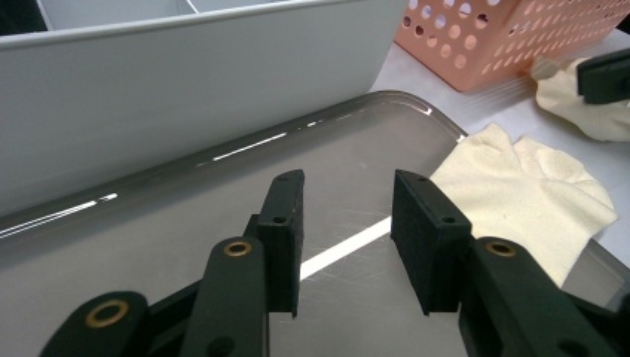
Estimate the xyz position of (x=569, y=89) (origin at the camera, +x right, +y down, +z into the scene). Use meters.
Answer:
(0.194, -0.068, 0.244)

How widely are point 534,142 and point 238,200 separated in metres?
0.195

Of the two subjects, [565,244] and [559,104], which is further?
[559,104]

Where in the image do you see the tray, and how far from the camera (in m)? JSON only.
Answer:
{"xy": [223, 194], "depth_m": 0.162}

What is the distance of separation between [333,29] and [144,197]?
0.400ft

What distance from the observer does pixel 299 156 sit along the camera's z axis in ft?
0.609

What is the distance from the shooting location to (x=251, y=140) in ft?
0.598

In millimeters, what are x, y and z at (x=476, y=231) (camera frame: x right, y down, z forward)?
(81, 26, 162)

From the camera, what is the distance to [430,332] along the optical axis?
0.448ft

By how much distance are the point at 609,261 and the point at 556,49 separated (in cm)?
22.1

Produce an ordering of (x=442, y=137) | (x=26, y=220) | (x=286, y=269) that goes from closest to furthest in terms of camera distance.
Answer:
1. (x=286, y=269)
2. (x=26, y=220)
3. (x=442, y=137)

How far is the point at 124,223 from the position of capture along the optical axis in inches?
5.65

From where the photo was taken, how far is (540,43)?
0.266 m

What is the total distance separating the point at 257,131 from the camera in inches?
7.24

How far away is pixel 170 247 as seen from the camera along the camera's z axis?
14.0 centimetres

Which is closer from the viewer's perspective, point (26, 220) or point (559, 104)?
point (26, 220)

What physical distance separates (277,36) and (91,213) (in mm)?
114

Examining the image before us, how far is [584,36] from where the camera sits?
32.0 cm
